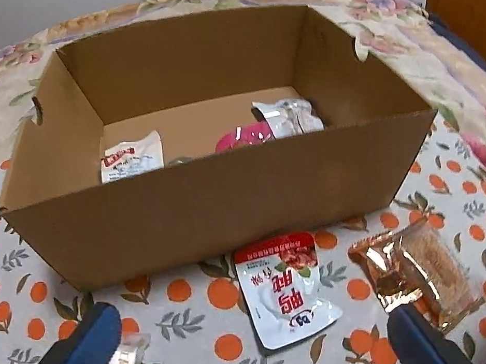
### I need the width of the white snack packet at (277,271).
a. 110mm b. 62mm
b

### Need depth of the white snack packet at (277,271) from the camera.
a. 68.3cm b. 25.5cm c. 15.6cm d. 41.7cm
b

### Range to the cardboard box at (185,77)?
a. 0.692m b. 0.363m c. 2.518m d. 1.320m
b

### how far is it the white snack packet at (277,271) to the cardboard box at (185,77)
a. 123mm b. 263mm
b

